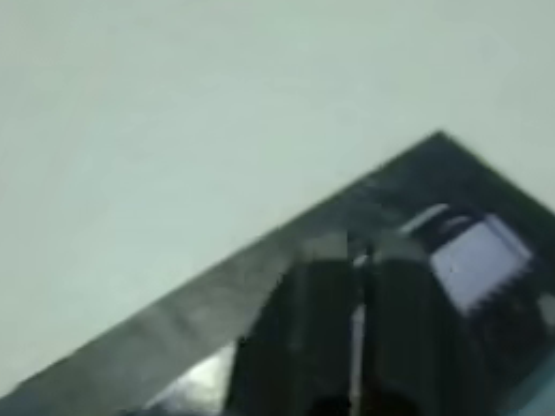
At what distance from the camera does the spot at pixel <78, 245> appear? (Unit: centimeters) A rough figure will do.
13 cm
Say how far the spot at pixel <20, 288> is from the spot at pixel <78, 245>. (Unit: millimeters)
13 mm
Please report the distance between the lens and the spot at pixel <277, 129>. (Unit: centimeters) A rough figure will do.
15 cm
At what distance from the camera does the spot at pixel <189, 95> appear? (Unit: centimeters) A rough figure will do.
16 cm
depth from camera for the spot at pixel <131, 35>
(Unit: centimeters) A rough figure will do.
17 cm
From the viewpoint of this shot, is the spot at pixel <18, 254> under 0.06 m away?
No
